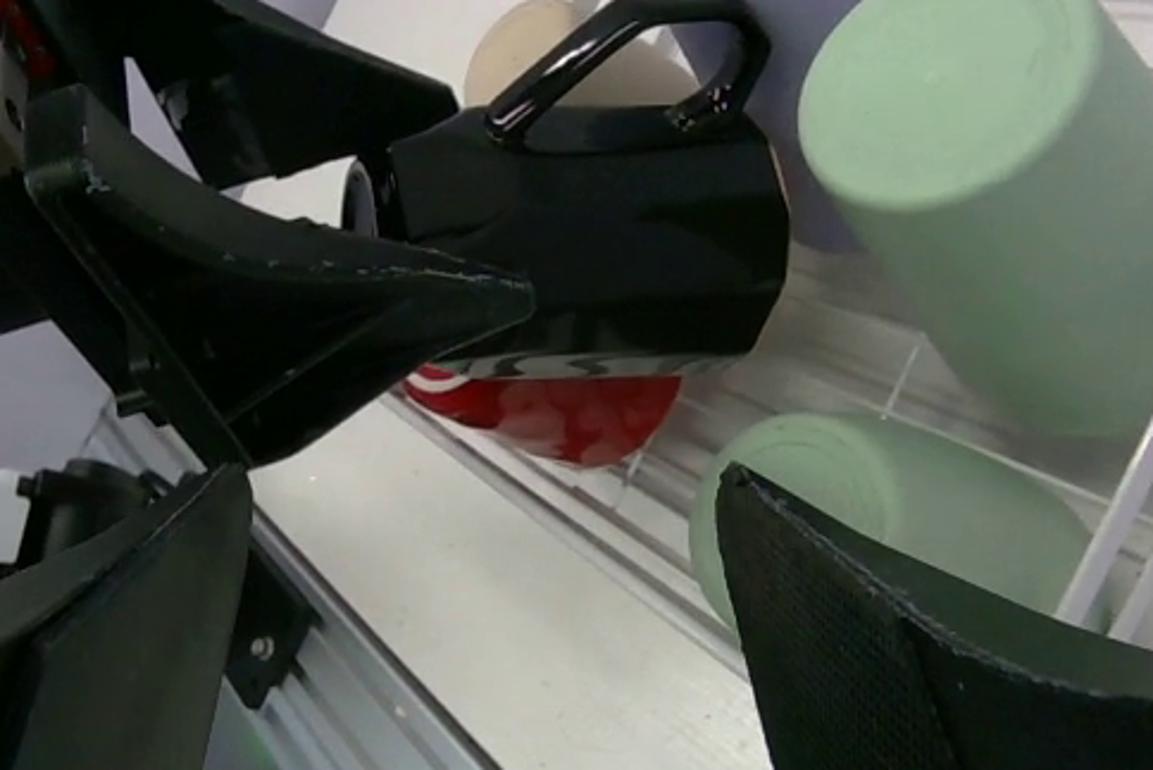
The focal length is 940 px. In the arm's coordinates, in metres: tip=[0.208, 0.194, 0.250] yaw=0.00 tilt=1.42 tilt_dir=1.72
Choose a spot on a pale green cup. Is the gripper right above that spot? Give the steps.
Pale green cup: pixel (901, 485)
Where the gripper would land: (988, 638)
Offset right in the picture ~ 0.035 m, ignoring height (the point only appears left of the landing spot because of the viewpoint)
Offset up in the picture ~ 0.007 m
Picture right, in the arm's axes = (cos(yaw), sin(yaw)) = (cos(0.00), sin(0.00)) = (1.000, 0.000)
Picture up, in the arm's axes = (-sin(yaw), cos(yaw)) = (0.000, 1.000)
Move = offset right * picture right + offset up * picture up = 0.035 * (1.000, 0.000) + 0.007 * (0.000, 1.000) = (0.035, 0.007) m
New position = tip + move = (0.208, 0.194) + (0.035, 0.007) = (0.243, 0.201) m
Distance to move = sqrt(0.035**2 + 0.007**2) = 0.036 m
Lined up (within 0.02 m)? 0.036 >= 0.02, so no
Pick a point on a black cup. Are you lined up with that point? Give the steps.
Black cup: pixel (642, 215)
Where the gripper would land: (988, 638)
Offset right in the picture ~ -0.009 m
Offset up in the picture ~ 0.084 m
Picture right, in the arm's axes = (cos(yaw), sin(yaw)) = (cos(0.00), sin(0.00)) = (1.000, 0.000)
Picture up, in the arm's axes = (-sin(yaw), cos(yaw)) = (0.000, 1.000)
Move = offset right * picture right + offset up * picture up = -0.009 * (1.000, 0.000) + 0.084 * (0.000, 1.000) = (-0.009, 0.084) m
New position = tip + move = (0.208, 0.194) + (-0.009, 0.084) = (0.199, 0.278) m
Distance to move = sqrt((-0.009)**2 + 0.084**2) = 0.084 m
Lined up (within 0.02 m)? 0.084 >= 0.02, so no
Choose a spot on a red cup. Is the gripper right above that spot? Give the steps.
Red cup: pixel (594, 420)
Where the gripper would land: (988, 638)
Offset right in the picture ~ -0.103 m
Offset up in the picture ~ 0.085 m
Picture right, in the arm's axes = (cos(yaw), sin(yaw)) = (cos(0.00), sin(0.00)) = (1.000, 0.000)
Picture up, in the arm's axes = (-sin(yaw), cos(yaw)) = (0.000, 1.000)
Move = offset right * picture right + offset up * picture up = -0.103 * (1.000, 0.000) + 0.085 * (0.000, 1.000) = (-0.103, 0.085) m
New position = tip + move = (0.208, 0.194) + (-0.103, 0.085) = (0.105, 0.279) m
Distance to move = sqrt((-0.103)**2 + 0.085**2) = 0.134 m
Lined up (within 0.02 m)? 0.134 >= 0.02, so no
